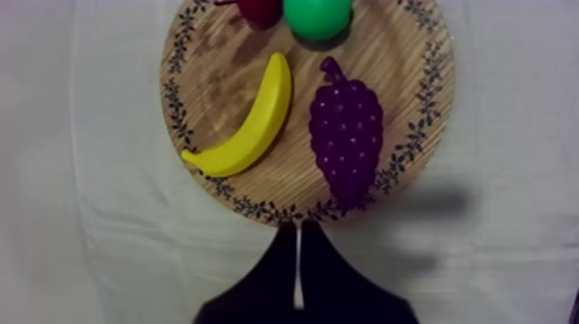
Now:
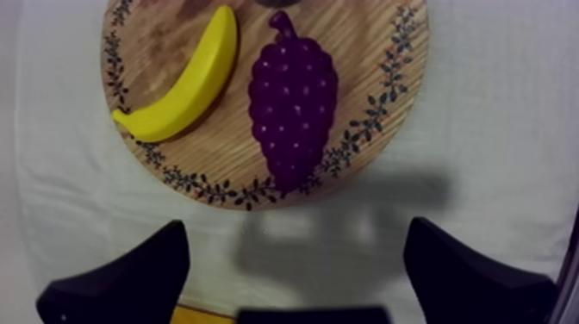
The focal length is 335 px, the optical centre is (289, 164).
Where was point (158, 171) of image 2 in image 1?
[229, 202]
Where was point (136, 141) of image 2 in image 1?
[205, 177]
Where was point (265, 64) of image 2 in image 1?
[322, 104]
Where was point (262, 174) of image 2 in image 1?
[324, 197]
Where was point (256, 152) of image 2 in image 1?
[317, 179]
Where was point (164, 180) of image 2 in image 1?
[235, 209]
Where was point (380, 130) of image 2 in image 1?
[421, 151]
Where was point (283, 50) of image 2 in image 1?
[336, 91]
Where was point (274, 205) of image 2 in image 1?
[336, 222]
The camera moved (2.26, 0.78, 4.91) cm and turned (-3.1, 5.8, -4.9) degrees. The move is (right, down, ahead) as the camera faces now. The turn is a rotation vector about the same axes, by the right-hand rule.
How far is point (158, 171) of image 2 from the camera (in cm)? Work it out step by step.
In image 1: (229, 202)
Lens distortion: too large to triangulate
Depth by eye: about 31.9 cm
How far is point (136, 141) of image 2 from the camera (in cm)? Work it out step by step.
In image 1: (205, 177)
Lens distortion: too large to triangulate
Depth by eye: about 32.0 cm
